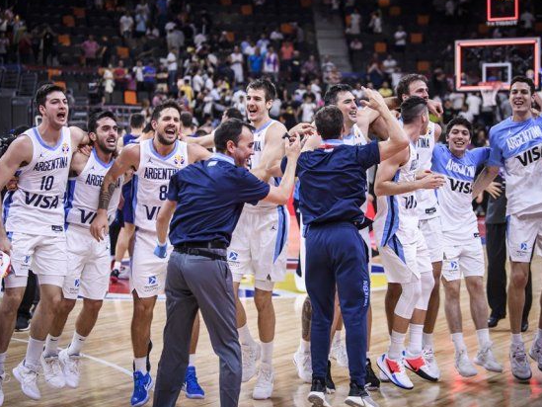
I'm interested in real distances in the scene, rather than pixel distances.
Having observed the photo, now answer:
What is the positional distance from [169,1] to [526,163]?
851 inches

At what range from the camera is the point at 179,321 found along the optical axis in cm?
526

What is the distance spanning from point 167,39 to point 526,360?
20.3 metres

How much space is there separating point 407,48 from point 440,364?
72.8 ft

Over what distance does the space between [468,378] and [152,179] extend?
311 centimetres

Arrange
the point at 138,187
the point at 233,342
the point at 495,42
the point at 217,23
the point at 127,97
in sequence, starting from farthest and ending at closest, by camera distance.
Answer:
1. the point at 217,23
2. the point at 127,97
3. the point at 495,42
4. the point at 138,187
5. the point at 233,342

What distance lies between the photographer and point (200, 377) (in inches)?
277

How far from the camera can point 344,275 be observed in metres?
5.84

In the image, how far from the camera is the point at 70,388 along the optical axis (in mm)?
6715

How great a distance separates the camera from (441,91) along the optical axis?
25.3 m

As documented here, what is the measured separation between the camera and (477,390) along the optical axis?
656cm

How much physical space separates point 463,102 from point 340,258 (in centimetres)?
1934

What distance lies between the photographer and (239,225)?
270 inches

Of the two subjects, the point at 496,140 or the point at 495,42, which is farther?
the point at 495,42

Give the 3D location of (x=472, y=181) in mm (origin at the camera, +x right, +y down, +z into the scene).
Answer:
(1838, -203, 7483)

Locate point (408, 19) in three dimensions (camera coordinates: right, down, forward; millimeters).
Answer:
(5023, -6739, 30018)

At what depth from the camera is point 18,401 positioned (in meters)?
6.36

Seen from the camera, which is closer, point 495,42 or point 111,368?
point 111,368

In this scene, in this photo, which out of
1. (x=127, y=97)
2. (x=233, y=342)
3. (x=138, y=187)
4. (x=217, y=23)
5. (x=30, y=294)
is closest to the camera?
(x=233, y=342)

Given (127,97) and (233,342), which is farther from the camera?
(127,97)

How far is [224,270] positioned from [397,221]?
203cm

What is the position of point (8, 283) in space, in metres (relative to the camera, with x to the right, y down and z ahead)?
(-2.03, 0.61, 6.37)

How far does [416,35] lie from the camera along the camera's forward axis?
29253 millimetres
